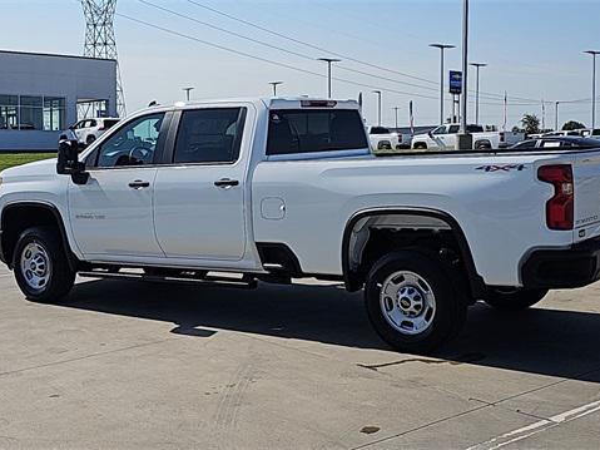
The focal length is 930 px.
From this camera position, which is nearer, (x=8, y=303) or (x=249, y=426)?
(x=249, y=426)

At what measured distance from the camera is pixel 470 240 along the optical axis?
676 cm

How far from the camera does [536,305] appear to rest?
9058 mm

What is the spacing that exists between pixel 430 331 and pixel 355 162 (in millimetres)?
1438

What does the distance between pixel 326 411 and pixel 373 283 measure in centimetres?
171

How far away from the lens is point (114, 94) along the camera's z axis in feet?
212

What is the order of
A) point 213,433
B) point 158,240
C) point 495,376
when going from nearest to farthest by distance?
point 213,433 → point 495,376 → point 158,240

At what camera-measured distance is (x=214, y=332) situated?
8141 mm

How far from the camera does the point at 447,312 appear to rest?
6948 millimetres

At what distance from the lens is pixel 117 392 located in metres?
6.29

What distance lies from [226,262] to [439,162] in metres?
2.30

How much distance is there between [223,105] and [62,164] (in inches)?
70.6

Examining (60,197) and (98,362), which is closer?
(98,362)

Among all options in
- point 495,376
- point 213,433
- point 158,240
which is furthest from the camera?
point 158,240

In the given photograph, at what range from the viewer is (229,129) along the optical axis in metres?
8.35

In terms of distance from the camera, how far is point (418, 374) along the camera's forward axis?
6.60 meters

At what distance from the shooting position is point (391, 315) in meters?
7.28

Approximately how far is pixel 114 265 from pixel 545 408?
489cm

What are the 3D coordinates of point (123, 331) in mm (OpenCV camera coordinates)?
(-1568, 945, 8267)

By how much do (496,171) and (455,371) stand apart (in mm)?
1469

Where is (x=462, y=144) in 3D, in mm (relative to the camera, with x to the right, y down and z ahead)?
(5657, -2785, 32114)

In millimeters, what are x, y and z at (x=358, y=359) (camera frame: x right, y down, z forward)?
(450, 1023, 7075)
